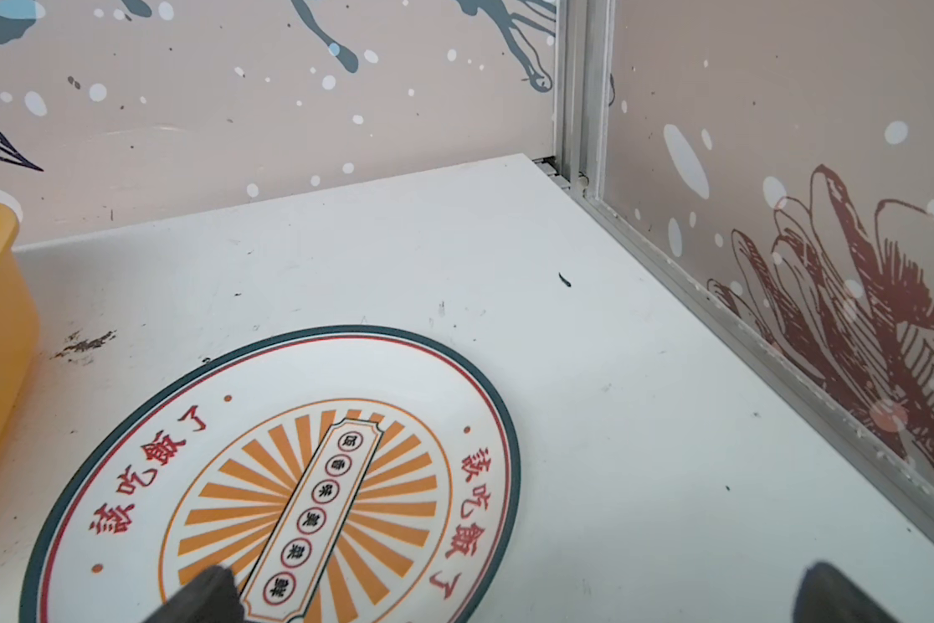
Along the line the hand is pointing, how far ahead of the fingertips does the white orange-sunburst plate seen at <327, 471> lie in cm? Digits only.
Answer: 12.6
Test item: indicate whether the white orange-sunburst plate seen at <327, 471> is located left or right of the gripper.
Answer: left
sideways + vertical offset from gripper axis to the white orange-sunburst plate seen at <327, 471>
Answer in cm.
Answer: 8.3 left / 10.1 down
